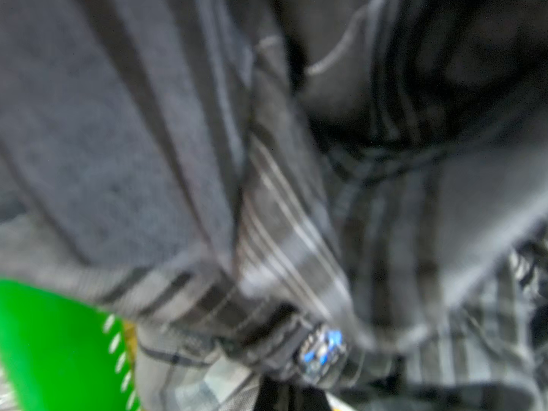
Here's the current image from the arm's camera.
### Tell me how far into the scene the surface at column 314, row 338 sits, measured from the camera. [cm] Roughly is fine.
6 cm.

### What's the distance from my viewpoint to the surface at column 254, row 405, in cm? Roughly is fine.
7 cm.

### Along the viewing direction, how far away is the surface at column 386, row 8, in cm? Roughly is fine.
5 cm.

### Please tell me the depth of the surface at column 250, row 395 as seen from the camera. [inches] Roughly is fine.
3 in.

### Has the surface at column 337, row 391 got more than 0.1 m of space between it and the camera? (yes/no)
No.

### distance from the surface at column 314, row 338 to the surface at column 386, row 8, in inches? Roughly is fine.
3 in.

